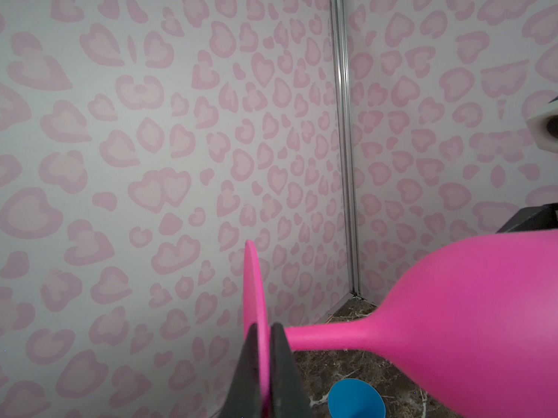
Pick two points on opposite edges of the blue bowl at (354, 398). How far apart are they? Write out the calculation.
Real span ≈ 8.7 cm
Opposite edges: (327, 398), (381, 398)
Span in pixels = 381 - 327 = 54 px
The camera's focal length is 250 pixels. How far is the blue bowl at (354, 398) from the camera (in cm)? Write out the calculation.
Distance = focal length * real span / span in pixels = 250 * 8.7 / 54 = 40.3 cm
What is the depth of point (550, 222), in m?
0.203
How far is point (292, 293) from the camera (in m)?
0.743
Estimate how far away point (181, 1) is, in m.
0.499
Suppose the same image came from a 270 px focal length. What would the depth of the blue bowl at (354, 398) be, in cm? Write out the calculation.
Distance = focal length * real span / span in pixels = 270 * 8.7 / 54 = 43.5 cm
